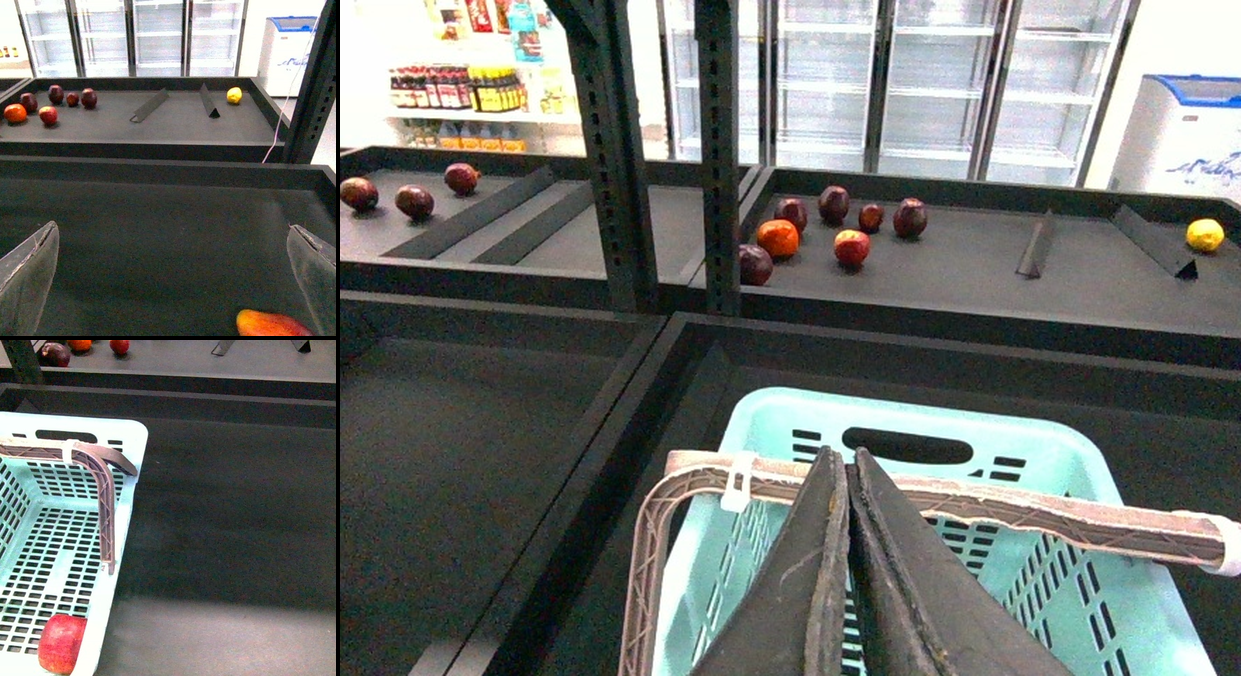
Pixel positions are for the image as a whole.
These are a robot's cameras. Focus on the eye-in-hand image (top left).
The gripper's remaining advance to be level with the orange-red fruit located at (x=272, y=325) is 18 centimeters.
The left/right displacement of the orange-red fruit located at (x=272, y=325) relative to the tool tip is 18 centimeters right.
